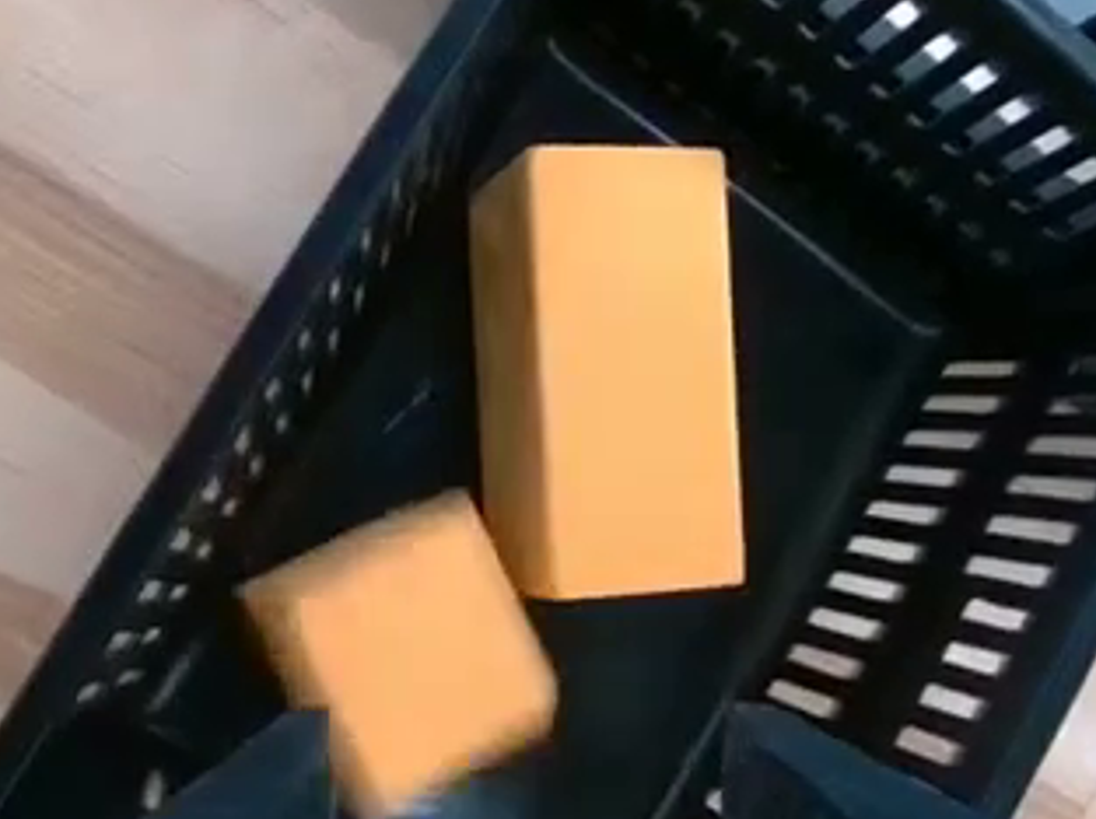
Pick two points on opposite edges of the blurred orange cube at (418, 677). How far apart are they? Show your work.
Real span ~ 3.6 cm
Edge pixels: (346, 533), (465, 770)
Span in the image = sqrt((465 - 346)**2 + (770 - 533)**2) = 265 px
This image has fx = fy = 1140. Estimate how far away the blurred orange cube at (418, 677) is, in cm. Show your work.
Depth = focal length * real span / span in the image = 1140 * 3.6 / 265 = 15.5 cm
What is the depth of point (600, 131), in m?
0.18
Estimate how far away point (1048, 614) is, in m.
0.15
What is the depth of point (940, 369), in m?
0.19
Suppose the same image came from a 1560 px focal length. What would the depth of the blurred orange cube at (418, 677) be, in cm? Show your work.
Depth = focal length * real span / span in the image = 1560 * 3.6 / 265 = 21.2 cm
